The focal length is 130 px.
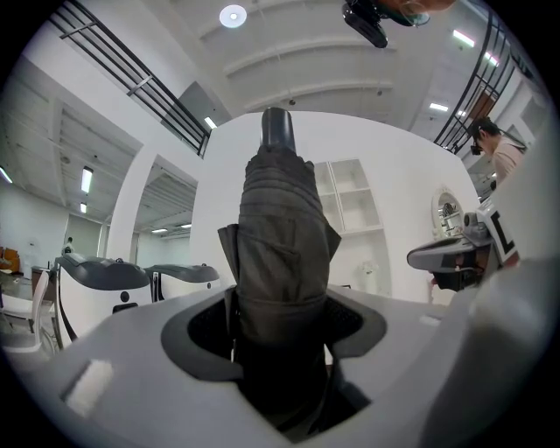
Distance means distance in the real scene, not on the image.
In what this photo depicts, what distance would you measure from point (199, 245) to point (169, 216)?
3.504 metres

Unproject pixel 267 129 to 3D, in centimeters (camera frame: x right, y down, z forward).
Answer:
(-1.0, -8.8, 10.9)

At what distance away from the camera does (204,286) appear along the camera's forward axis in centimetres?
90.3

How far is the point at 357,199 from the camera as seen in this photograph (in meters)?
1.030

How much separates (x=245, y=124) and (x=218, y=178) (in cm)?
113.8

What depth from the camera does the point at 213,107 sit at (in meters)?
3.037

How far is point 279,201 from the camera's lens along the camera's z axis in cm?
7.6

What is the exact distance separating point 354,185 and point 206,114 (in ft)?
15.653

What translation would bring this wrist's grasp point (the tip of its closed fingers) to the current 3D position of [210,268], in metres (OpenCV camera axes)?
(-0.601, 0.353, 0.941)

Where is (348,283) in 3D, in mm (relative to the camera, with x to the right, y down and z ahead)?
(585, 514, 959)

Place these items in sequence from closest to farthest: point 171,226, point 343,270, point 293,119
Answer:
point 343,270, point 293,119, point 171,226

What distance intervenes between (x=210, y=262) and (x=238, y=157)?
4.822 ft

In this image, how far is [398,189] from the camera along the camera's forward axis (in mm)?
1001

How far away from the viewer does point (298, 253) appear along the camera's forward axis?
7.1 cm

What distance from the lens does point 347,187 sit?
1187 millimetres

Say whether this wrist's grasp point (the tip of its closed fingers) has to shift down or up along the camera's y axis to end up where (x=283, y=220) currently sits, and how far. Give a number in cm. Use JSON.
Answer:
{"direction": "up", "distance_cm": 5.4}

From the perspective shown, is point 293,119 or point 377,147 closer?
point 377,147

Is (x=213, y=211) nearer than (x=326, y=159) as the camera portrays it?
No

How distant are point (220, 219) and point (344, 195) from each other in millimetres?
1370

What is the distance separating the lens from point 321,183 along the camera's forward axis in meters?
1.274

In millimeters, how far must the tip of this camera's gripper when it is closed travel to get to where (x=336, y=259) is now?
1097

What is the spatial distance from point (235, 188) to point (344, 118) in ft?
5.735

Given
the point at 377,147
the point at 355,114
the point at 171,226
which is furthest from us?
the point at 171,226

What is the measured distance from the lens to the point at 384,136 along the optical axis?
1.172m

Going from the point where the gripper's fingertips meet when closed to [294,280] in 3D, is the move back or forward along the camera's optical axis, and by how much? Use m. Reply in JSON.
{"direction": "back", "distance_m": 0.041}

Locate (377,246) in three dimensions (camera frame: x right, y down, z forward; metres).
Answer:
(0.835, 0.205, 0.947)

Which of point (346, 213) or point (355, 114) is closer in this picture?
point (346, 213)
